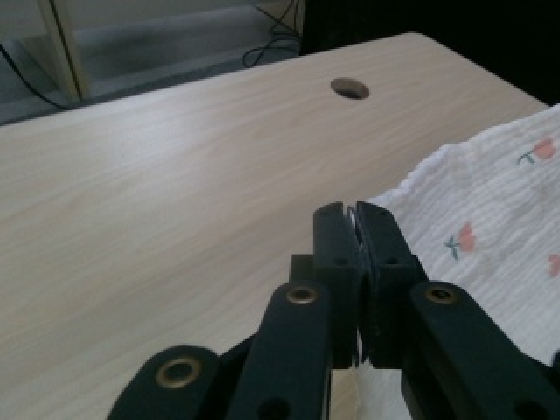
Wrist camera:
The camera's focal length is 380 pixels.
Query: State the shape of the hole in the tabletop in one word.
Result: Round
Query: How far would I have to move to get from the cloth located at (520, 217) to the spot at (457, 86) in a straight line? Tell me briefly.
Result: Estimated: 13.0 inches.
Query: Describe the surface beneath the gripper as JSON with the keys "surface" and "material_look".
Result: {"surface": "tabletop", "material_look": "light wood grain"}
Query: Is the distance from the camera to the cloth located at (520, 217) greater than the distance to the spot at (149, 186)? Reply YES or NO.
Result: NO.
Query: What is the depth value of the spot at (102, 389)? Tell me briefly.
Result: Looks like 8.3 inches.
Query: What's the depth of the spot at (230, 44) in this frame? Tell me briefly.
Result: Its depth is about 72.0 inches.
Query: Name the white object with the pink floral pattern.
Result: A piece of cloth
